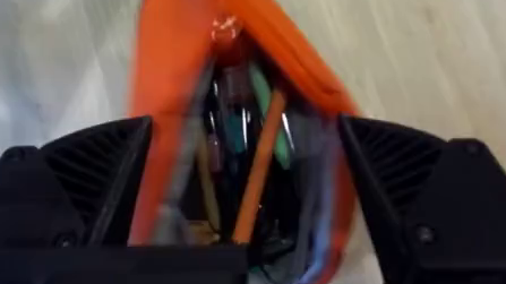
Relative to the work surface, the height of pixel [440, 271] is 0.21 m.
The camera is 0.29 m above the work surface.
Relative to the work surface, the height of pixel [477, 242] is 0.20 m.
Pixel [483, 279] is 0.21 m above the work surface.
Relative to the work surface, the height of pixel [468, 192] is 0.19 m.
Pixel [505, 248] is 0.20 m above the work surface.
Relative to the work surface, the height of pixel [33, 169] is 0.18 m.
